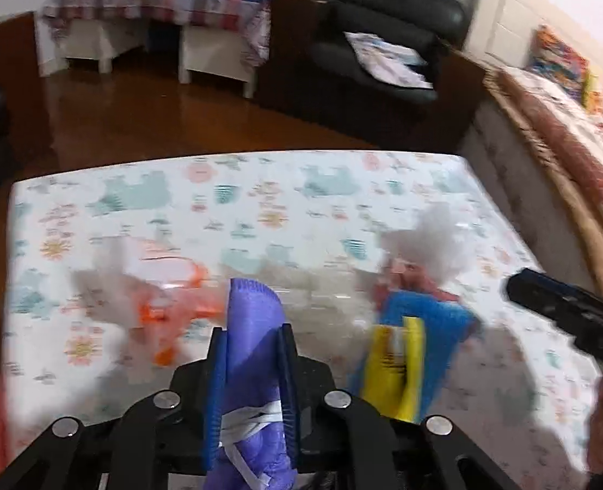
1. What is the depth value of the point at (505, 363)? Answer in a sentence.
The camera sees the point at (505, 363) at a depth of 23.3 cm.
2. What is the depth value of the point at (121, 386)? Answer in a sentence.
The camera sees the point at (121, 386) at a depth of 15.5 cm.
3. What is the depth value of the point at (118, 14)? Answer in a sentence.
The camera sees the point at (118, 14) at a depth of 116.4 cm.
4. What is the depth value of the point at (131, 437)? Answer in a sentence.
The camera sees the point at (131, 437) at a depth of 5.7 cm.
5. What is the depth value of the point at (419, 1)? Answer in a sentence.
The camera sees the point at (419, 1) at a depth of 131.4 cm.
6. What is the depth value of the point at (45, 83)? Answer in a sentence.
The camera sees the point at (45, 83) at a depth of 129.7 cm.
